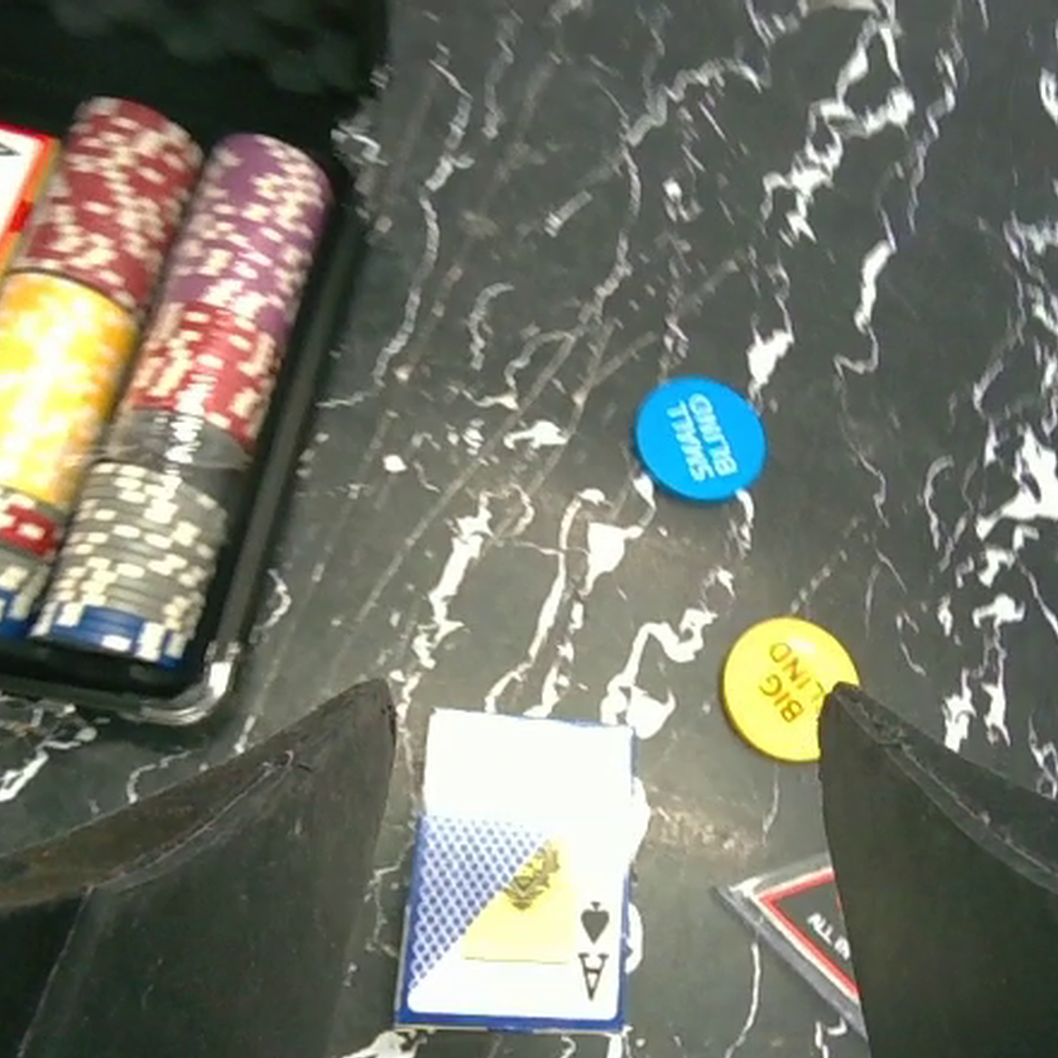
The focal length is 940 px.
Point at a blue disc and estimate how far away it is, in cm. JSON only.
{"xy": [696, 430], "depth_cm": 35.5}
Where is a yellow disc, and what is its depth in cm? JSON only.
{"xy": [783, 670], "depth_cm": 33.3}
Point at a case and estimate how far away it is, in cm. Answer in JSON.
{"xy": [281, 70], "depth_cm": 31.3}
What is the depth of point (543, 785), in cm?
28.8
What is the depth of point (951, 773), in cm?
10.3
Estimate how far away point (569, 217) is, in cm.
38.1
